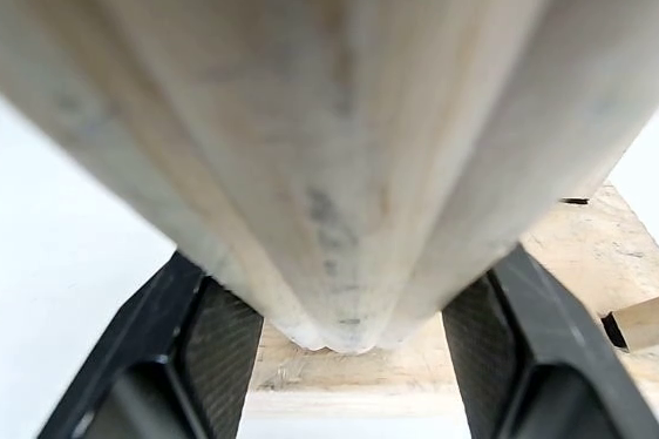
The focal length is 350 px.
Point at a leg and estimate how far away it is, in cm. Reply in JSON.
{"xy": [335, 110], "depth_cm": 3.4}
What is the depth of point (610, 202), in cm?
20.3
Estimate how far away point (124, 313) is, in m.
0.061
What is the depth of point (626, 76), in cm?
3.4
